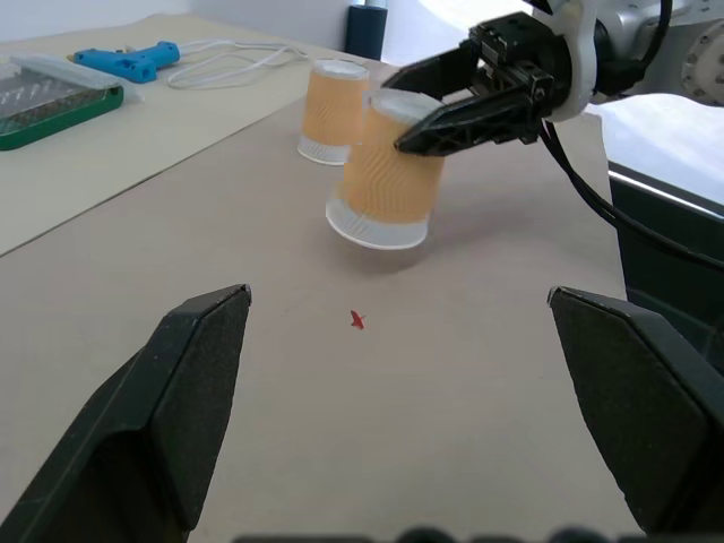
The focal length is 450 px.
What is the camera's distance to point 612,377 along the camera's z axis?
0.077 m

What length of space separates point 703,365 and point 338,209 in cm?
24.9

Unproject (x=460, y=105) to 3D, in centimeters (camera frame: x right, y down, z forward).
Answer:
(5.6, -9.3, 25.3)

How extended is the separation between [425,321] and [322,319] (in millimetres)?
61

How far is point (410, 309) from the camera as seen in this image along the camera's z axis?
275mm

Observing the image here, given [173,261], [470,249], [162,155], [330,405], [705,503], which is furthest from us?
[162,155]

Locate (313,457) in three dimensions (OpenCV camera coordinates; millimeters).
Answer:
(-21, 81, 193)

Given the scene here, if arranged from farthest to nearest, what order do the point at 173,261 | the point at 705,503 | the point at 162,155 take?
the point at 162,155, the point at 173,261, the point at 705,503

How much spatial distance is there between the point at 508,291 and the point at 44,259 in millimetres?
296

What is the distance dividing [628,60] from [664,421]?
0.300 metres

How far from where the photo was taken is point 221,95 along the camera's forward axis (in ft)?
1.742

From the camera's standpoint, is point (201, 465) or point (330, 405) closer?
point (201, 465)

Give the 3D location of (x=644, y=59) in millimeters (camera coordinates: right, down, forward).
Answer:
(181, -136, 284)

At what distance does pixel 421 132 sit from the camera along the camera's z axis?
0.249 metres

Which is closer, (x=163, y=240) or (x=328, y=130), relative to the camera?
(x=163, y=240)

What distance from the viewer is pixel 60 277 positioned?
26.2 cm

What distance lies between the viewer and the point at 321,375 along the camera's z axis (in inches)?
8.98

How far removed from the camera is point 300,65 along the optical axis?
674mm

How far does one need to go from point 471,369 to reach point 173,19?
0.824 m

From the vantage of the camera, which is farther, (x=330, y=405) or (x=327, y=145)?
(x=327, y=145)

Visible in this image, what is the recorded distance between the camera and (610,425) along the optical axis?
7.8cm

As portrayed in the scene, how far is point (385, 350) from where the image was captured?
0.810ft
